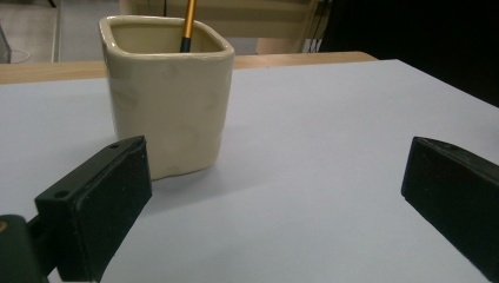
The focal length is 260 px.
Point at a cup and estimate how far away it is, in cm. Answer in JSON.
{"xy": [171, 85], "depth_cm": 16.0}
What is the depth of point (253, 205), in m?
0.21
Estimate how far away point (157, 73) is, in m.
0.15
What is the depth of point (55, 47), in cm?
191.4
